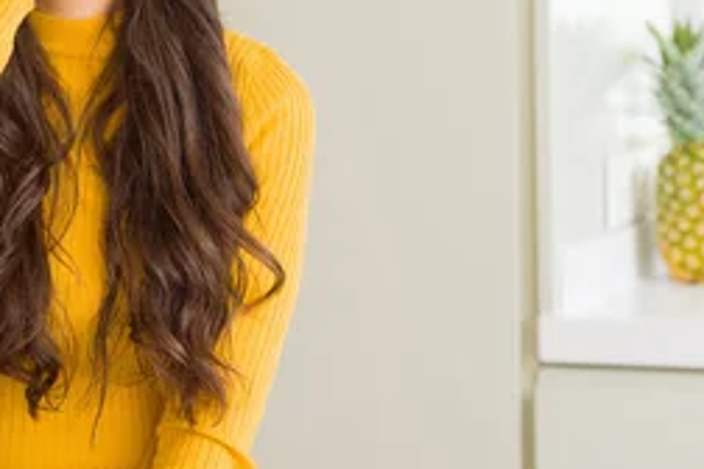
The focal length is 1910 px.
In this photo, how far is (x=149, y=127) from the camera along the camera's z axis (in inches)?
65.0

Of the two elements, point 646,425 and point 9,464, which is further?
point 646,425

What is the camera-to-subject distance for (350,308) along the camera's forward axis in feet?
7.89

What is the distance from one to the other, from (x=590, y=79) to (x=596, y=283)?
27cm

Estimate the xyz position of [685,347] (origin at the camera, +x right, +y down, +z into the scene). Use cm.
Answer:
(40, 14, 233)

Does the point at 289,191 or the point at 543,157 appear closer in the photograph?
the point at 289,191

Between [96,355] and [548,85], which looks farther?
[548,85]

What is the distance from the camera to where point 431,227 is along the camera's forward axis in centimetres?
237

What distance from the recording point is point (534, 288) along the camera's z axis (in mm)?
2379

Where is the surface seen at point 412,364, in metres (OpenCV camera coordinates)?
(0.07, 0.16, 2.39)

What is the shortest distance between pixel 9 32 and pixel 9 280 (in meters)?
0.22

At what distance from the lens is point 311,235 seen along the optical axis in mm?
2422

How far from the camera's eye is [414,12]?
235 centimetres

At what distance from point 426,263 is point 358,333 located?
125 millimetres

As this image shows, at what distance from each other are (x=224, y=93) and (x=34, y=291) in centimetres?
25

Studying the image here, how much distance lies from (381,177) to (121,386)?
787 mm

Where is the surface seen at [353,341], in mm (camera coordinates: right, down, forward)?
(2, 135, 2409)

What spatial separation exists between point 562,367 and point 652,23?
0.77 metres

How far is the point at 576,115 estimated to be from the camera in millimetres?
2475

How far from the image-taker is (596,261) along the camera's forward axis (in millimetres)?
2533

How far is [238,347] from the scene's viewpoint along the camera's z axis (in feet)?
5.48
